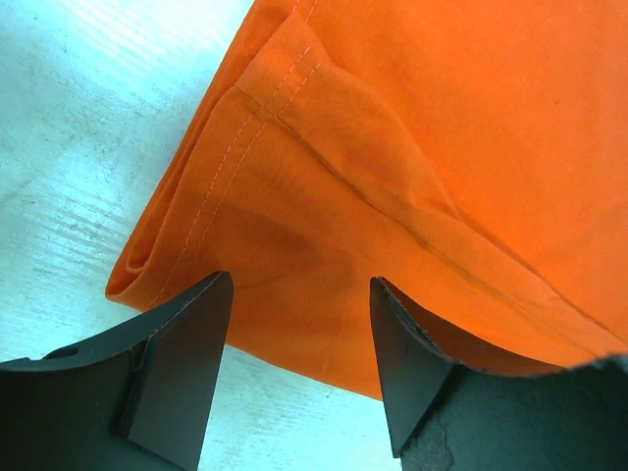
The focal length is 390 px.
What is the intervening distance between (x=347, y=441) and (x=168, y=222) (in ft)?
0.521

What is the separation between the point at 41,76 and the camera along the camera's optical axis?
121 millimetres

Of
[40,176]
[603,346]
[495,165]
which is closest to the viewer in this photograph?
[40,176]

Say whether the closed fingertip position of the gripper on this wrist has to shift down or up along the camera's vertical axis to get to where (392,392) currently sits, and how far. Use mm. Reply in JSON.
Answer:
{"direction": "down", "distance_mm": 24}

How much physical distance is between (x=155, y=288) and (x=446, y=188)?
0.133 metres

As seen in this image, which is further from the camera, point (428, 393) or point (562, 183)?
point (562, 183)

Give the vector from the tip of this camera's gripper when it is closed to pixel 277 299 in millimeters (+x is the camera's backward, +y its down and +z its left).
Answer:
(-19, 9, 10)

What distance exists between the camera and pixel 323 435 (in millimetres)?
207

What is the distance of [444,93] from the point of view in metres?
0.164

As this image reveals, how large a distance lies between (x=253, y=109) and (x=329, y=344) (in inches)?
4.40

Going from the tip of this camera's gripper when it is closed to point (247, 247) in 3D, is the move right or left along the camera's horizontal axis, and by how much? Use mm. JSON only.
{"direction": "left", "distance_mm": 21}

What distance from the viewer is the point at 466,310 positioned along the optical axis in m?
0.203

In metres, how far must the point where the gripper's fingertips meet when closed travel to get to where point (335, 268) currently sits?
0.028

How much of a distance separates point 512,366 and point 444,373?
12 millimetres

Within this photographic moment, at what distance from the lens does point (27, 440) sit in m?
0.050

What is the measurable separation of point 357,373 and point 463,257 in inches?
3.08

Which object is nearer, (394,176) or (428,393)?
(428,393)

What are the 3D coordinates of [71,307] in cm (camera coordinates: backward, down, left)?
(-14.6, 2.6, 9.2)

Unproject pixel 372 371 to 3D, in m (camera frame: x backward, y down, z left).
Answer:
(-0.198, 0.068, -0.031)

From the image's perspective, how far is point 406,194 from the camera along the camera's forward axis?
0.503 feet

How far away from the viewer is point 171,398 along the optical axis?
0.090m

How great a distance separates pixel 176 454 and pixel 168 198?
8.4 cm

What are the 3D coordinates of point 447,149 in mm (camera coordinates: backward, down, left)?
(-173, -41, -61)

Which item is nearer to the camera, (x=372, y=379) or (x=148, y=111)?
(x=148, y=111)

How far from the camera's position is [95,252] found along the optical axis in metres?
0.143

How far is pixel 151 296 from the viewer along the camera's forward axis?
5.60 inches

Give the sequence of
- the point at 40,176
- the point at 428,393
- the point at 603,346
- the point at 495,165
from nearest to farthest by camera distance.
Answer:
the point at 428,393 → the point at 40,176 → the point at 495,165 → the point at 603,346
